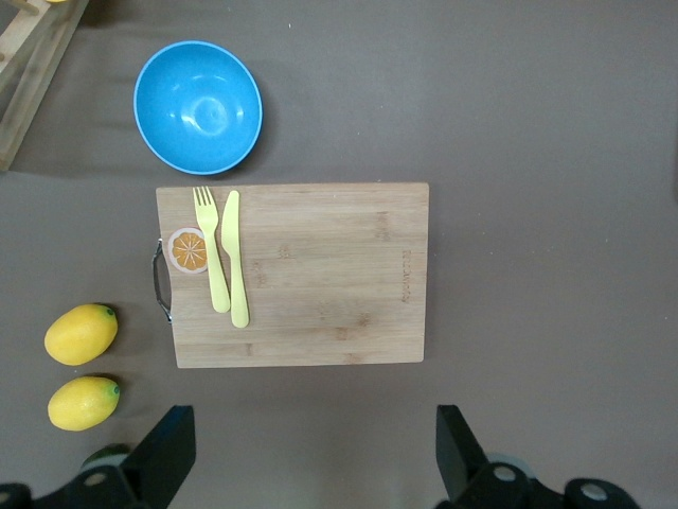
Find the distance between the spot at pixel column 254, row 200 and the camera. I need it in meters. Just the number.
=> 0.493
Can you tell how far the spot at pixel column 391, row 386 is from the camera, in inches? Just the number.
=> 22.4
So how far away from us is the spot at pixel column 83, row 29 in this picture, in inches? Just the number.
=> 18.0
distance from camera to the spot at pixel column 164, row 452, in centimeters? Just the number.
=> 12.6
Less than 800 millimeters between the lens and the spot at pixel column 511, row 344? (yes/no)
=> Yes
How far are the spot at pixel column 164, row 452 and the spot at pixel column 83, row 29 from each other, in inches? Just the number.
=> 20.3
